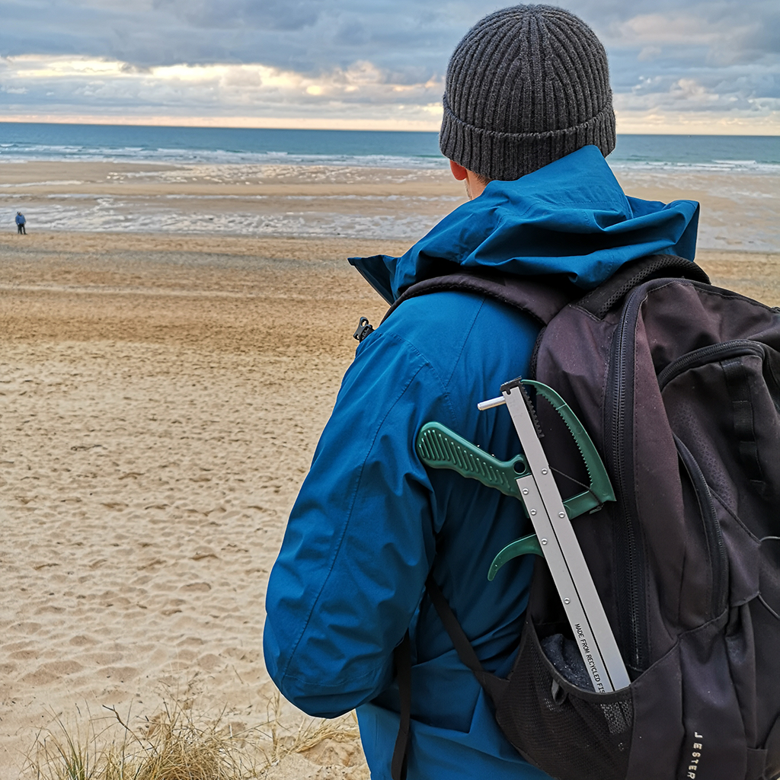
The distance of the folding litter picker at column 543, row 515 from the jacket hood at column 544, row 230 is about 30.8 cm.
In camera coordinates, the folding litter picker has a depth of 117.7 cm.
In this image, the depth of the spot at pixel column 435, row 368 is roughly 119.0 cm.
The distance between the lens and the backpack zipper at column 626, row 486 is 114.0 cm.
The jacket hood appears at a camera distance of 124.9 cm.
